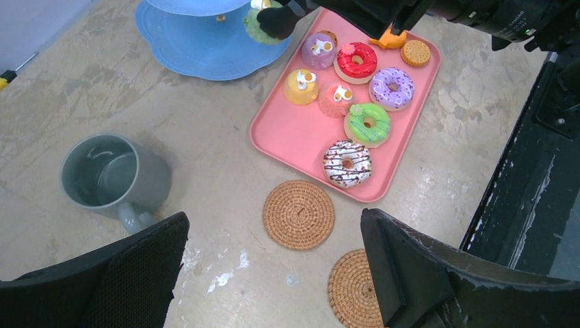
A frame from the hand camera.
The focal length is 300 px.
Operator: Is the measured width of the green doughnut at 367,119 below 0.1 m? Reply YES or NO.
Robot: YES
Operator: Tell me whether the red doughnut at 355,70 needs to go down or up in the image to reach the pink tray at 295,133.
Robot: down
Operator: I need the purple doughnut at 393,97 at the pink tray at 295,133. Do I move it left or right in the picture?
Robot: left
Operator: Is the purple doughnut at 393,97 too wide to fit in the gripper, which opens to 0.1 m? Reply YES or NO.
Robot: NO
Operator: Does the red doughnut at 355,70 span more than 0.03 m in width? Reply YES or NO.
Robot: YES
